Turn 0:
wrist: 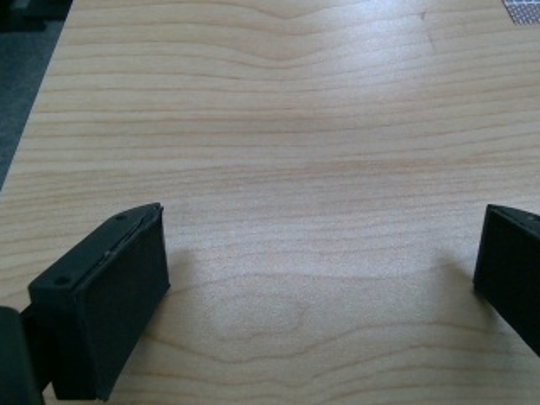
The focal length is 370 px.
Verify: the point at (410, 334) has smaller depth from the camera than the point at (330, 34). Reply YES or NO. YES.
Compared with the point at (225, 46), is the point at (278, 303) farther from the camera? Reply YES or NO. NO.
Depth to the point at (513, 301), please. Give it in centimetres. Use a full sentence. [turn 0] The distance from the camera to the point at (513, 301) is 7 cm.
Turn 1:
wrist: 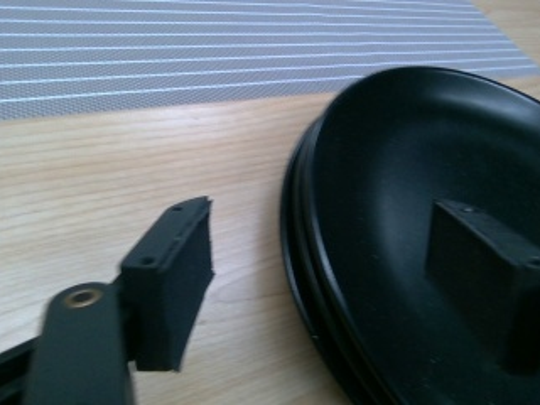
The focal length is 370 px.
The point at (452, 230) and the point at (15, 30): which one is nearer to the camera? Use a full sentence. In this photo, of the point at (452, 230) and the point at (15, 30), the one closer to the camera is the point at (452, 230).
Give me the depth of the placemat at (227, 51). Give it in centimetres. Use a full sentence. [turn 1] Looking through the camera, the placemat at (227, 51) is about 25 cm away.
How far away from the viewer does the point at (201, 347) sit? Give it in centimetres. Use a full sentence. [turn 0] Seen from the camera, the point at (201, 347) lies at a depth of 9 cm.
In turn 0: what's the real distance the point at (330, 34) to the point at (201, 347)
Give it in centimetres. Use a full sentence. distance from the point at (330, 34) to the point at (201, 347) is roughly 12 cm
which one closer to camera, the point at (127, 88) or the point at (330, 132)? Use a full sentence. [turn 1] Measured from the camera, the closer of the point at (127, 88) and the point at (330, 132) is the point at (330, 132).
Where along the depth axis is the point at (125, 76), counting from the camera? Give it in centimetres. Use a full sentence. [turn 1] In camera coordinates, the point at (125, 76) has a depth of 21 cm.
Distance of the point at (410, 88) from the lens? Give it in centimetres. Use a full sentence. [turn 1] The point at (410, 88) appears at a camera distance of 20 cm.
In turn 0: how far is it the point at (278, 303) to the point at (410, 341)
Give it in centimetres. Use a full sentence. Measured in 3D, the distance from the point at (278, 303) to the point at (410, 341) is 4 cm.
